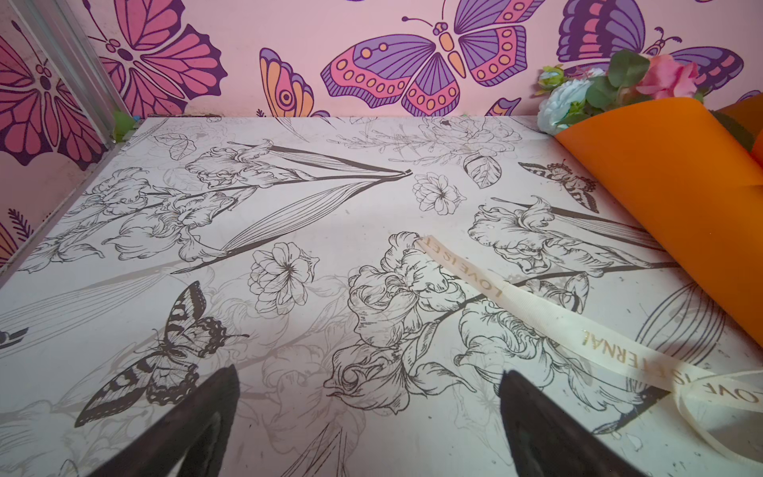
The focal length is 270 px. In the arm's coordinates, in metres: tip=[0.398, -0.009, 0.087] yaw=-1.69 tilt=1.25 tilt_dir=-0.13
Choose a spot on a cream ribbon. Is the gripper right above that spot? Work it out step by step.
Cream ribbon: pixel (537, 316)
Going straight down, the gripper lands at: (358, 436)
Error right in the image ≈ 0.133 m
Error up in the image ≈ 0.067 m
Image right, in the arm's axes = (cos(yaw), sin(yaw)) = (cos(-1.69), sin(-1.69)) = (-0.119, -0.993)
Image up, in the arm's axes = (-sin(yaw), cos(yaw)) = (0.993, -0.119)
Move = error right × image right + error up × image up = 0.133 × (-0.119, -0.993) + 0.067 × (0.993, -0.119) = (0.051, -0.140) m
New position = tip + move = (0.398, -0.009) + (0.051, -0.140) = (0.449, -0.149) m
Distance to move = √(0.051² + (-0.140)²) = 0.149 m
Lined up (within 0.02 m)? 0.149 ≥ 0.02, so no
